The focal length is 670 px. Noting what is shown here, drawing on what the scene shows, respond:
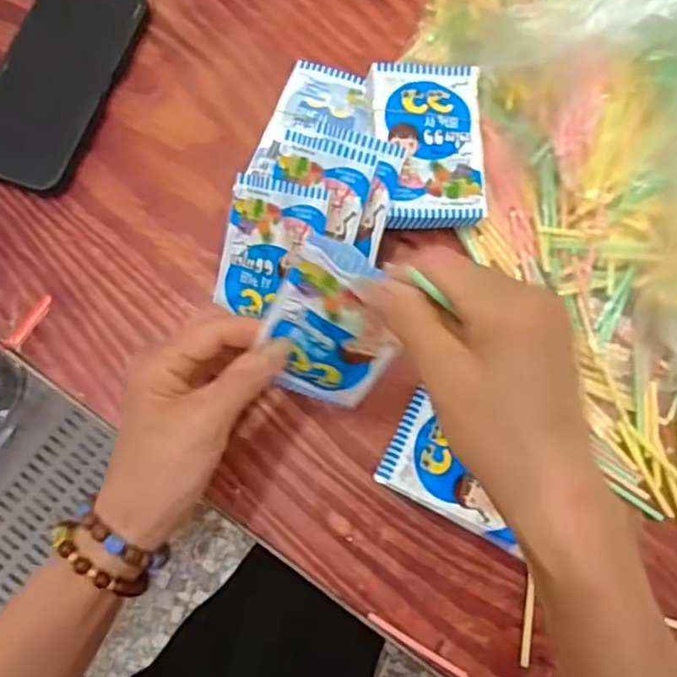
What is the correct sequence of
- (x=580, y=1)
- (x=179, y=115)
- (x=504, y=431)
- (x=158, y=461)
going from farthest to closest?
1. (x=179, y=115)
2. (x=580, y=1)
3. (x=158, y=461)
4. (x=504, y=431)

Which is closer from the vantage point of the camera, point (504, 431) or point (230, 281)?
point (504, 431)

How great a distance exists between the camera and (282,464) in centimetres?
41.1

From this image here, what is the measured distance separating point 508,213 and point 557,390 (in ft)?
0.687

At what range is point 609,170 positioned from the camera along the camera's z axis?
428 millimetres

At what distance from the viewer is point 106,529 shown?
0.323 meters

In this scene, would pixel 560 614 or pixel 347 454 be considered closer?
pixel 560 614

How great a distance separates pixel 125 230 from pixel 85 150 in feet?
0.217

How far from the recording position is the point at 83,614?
1.065 ft

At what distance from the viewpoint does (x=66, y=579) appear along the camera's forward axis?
32.5 cm

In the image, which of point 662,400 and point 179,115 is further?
point 179,115

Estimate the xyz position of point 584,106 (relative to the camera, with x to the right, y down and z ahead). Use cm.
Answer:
(15.2, -14.3, 41.0)

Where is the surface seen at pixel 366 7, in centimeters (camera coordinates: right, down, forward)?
(2.1, -24.8, 49.4)

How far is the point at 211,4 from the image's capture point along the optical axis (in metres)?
0.494

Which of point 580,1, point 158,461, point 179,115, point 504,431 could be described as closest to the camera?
point 504,431

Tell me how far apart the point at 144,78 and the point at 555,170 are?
0.294 meters

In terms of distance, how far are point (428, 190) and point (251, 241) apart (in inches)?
4.61

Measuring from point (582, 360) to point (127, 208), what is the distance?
0.313 meters

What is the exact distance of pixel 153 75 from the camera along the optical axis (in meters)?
0.476

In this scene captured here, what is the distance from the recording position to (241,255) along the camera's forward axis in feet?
1.401

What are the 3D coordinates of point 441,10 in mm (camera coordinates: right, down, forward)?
(71, -229, 460)

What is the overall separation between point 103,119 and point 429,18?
0.790 ft

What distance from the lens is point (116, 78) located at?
47.0cm
